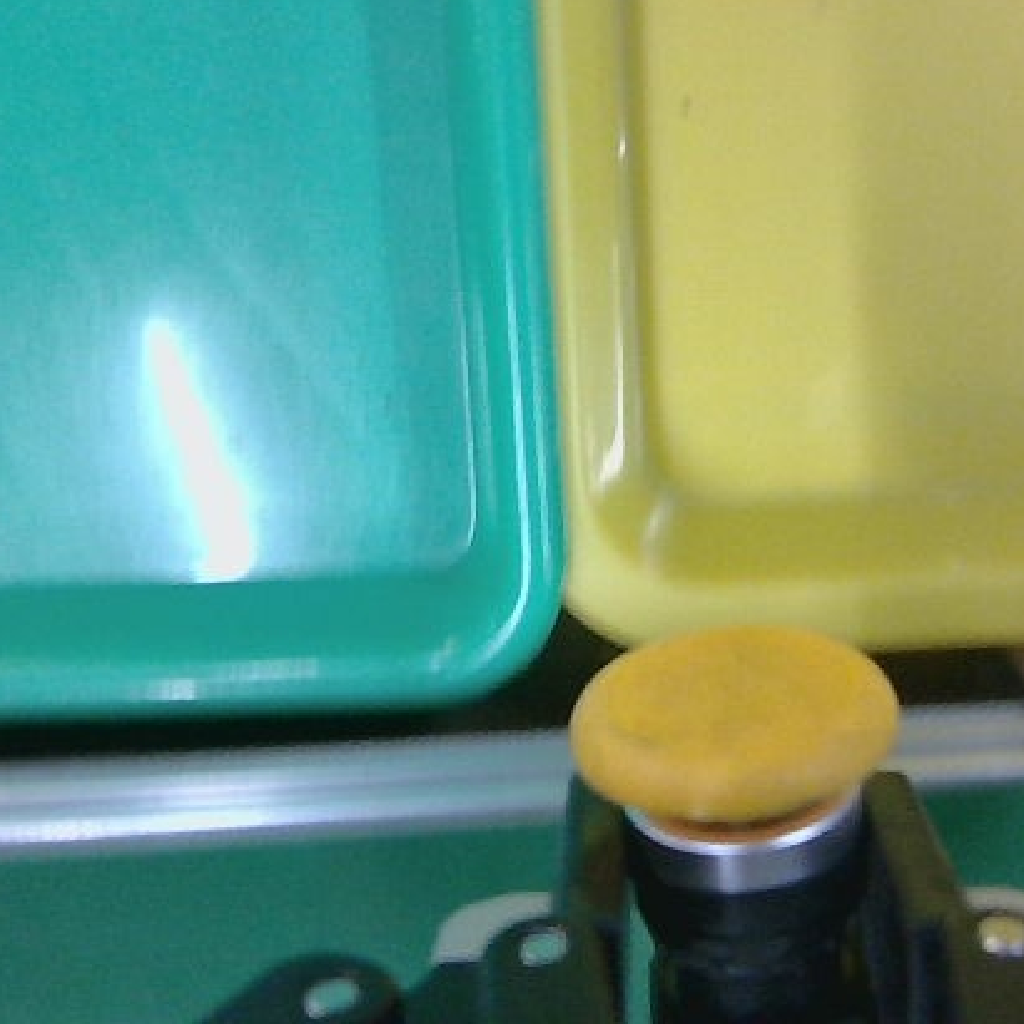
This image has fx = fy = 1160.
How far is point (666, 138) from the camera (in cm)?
24.2
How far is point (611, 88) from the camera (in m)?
0.233
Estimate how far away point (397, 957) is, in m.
0.202
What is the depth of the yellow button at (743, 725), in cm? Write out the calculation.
Real size ≈ 3.9 cm
Endpoints: (571, 725), (895, 725)
Apparent size = 895 − 571 = 324 px
Depth = focal length × real size / apparent size = 1160 × 3.9 / 324 = 14.0 cm
